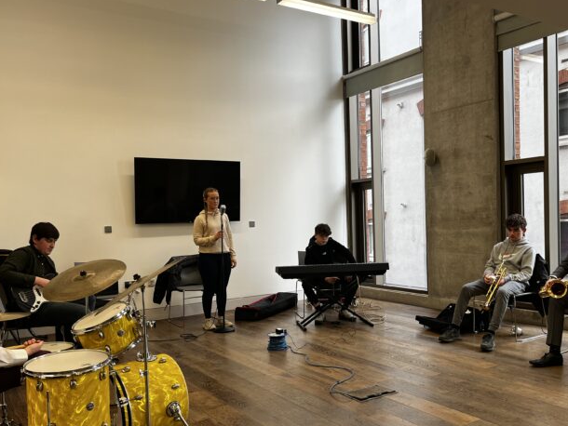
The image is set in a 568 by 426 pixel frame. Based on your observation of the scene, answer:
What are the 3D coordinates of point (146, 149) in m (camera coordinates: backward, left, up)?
(-7.05, 1.76, 0.81)

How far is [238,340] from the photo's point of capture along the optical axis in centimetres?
565

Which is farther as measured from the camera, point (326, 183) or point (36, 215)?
point (326, 183)

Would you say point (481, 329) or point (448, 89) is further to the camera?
point (448, 89)

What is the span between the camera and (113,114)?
6.86 metres

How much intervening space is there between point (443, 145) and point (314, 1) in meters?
2.41

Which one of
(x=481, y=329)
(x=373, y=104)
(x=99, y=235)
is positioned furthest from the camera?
(x=373, y=104)

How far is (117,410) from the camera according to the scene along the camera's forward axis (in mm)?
3556

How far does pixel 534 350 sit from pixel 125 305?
12.1ft

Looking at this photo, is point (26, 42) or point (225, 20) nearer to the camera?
point (26, 42)

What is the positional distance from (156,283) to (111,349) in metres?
4.00

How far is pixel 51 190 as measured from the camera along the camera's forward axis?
6436 millimetres

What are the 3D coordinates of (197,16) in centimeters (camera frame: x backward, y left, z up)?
(-749, 116, 267)

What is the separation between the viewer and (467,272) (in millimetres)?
6610

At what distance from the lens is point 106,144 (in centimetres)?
680

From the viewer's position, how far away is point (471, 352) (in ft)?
15.9

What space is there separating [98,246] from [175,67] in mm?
2552

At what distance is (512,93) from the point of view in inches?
247

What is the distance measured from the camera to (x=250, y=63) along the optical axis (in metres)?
7.91

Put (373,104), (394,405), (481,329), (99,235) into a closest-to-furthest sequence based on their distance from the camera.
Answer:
1. (394,405)
2. (481,329)
3. (99,235)
4. (373,104)

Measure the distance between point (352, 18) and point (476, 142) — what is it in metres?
2.24

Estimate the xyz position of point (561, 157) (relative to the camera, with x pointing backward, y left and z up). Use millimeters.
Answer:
(-5797, -3018, 603)

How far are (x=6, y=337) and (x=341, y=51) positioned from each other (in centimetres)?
631
